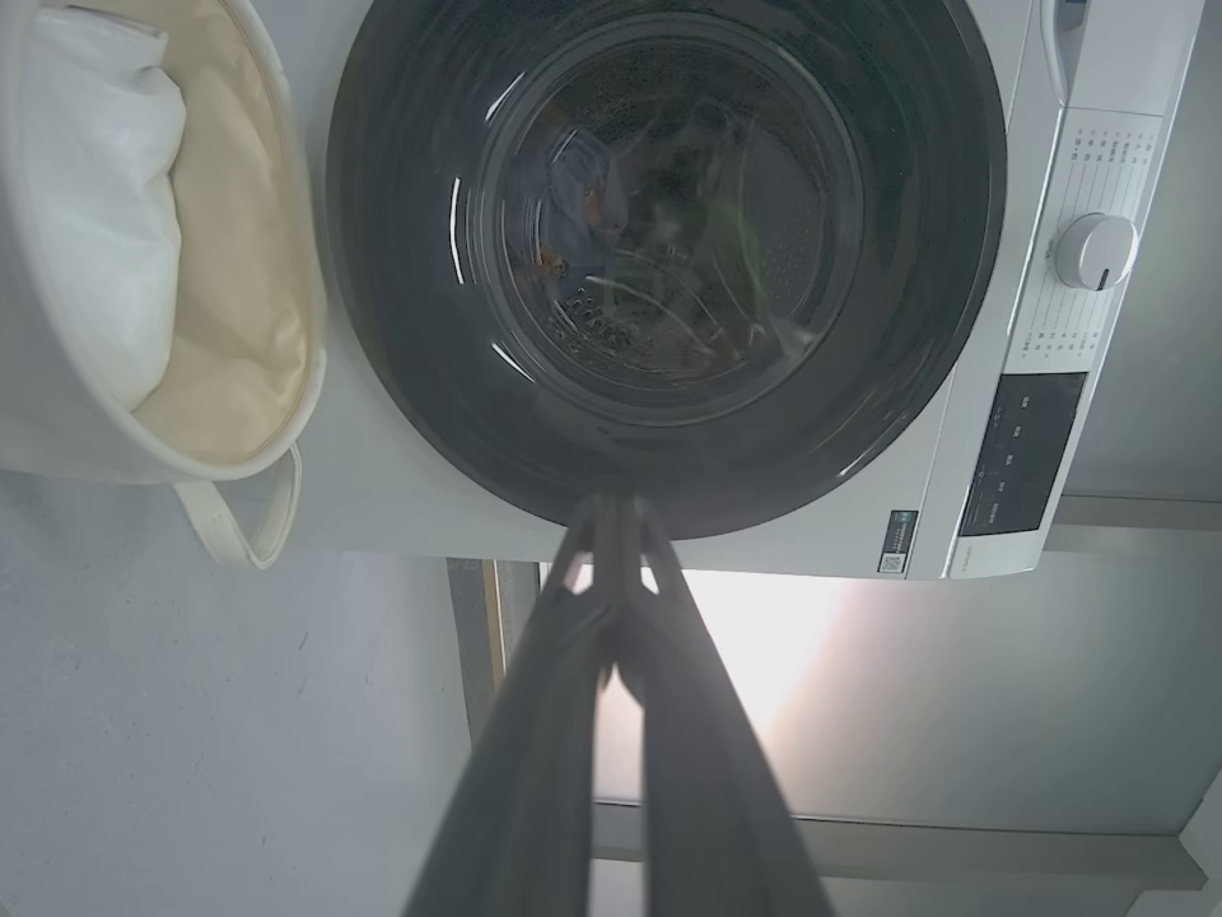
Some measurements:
The width of the control knob is 5.7 centimetres.
The z-distance from the camera to the control knob is 43.9 centimetres.
